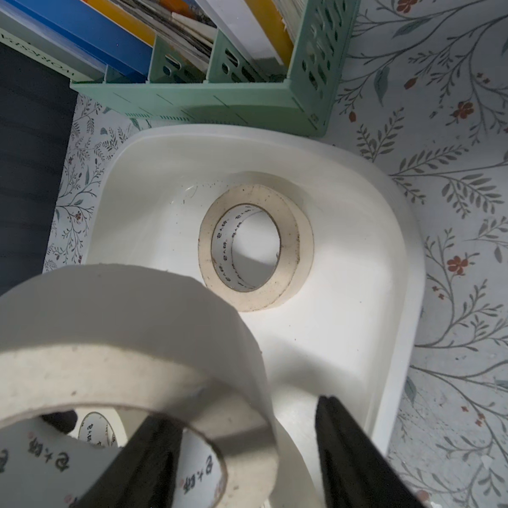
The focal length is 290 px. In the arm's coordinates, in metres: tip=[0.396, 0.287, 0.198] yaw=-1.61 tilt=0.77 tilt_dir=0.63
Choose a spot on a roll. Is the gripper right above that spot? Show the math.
Roll: at (246, 200)
Going straight down, the gripper lands at: (361, 333)
Error right in the image ≈ -0.098 m
Error up in the image ≈ 0.116 m
Image right, in the arm's axes = (cos(yaw), sin(yaw)) = (cos(-1.61), sin(-1.61)) = (-0.039, -0.999)
Image up, in the arm's axes = (-sin(yaw), cos(yaw)) = (0.999, -0.039)
Move = error right * image right + error up * image up = -0.098 * (-0.039, -0.999) + 0.116 * (0.999, -0.039) = (0.120, 0.093) m
Goal = tip + move = (0.396, 0.287) + (0.120, 0.093) = (0.516, 0.380) m
Distance to move = sqrt(0.120^2 + 0.093^2) = 0.152 m
Lined up (within 0.02 m)? 0.152 >= 0.02, so no
